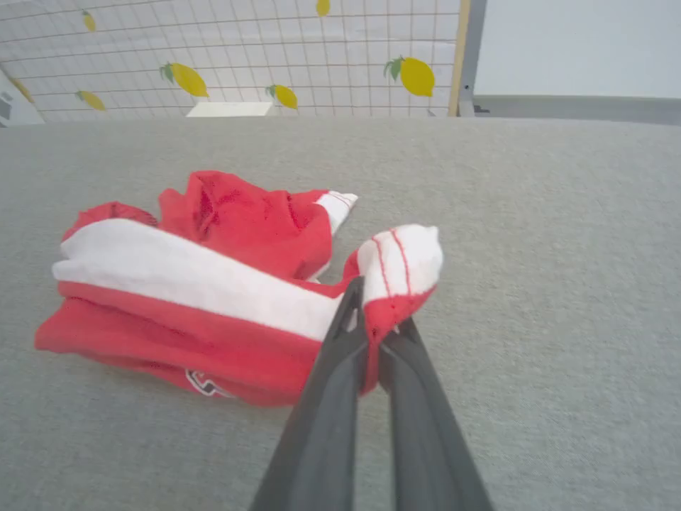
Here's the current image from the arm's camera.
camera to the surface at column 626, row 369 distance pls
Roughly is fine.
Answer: About 0.18 m
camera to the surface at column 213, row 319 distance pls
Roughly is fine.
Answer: About 0.15 m
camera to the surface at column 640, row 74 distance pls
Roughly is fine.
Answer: About 0.80 m
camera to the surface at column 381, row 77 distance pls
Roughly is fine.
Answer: About 0.81 m
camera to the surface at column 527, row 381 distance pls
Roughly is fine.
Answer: About 0.19 m
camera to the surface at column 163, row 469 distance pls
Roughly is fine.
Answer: About 0.19 m
